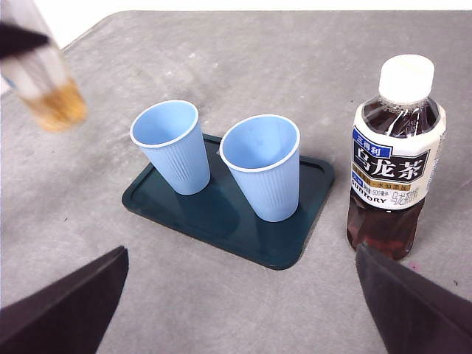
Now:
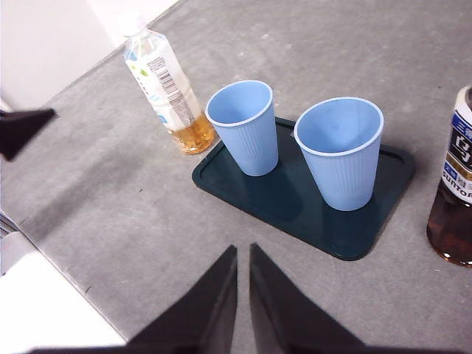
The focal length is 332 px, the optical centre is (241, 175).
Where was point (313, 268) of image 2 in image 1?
[248, 282]
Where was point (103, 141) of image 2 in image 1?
[22, 168]
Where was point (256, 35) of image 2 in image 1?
[183, 54]
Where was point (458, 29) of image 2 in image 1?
[365, 47]
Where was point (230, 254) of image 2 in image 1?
on the gripper
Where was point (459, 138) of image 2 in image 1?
[359, 150]
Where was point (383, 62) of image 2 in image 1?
[302, 79]
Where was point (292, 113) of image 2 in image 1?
[221, 130]
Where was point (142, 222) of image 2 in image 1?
[69, 253]
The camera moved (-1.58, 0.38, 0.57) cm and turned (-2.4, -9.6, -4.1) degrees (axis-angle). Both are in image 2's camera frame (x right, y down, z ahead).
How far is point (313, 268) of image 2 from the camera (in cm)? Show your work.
Same point in image 1: (248, 282)
Lens distortion: small
With the camera's turn undone = (248, 282) rotated by (2.4, 9.6, 4.1) degrees = (297, 271)
Disparity in x = 297 − 313 = -16 px
Pixels from centre = 297 − 241 = 56 px
Depth = (focal length × move right − pixels from centre × move ahead) / disparity = (332 × (-1.58) − 56 × 0.57) / (-16) = (-524.56 − 31.92) / (-16) = -556.48 / (-16) = 34.8 cm
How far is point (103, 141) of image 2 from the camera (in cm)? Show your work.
Same point in image 1: (22, 168)
Lens distortion: small
With the camera's turn undone = (22, 168) rotated by (2.4, 9.6, 4.1) degrees = (95, 143)
Disparity in x = 95 − 103 = -8 px, too small to triangulate
Depth by eye ≈ 63.2 cm
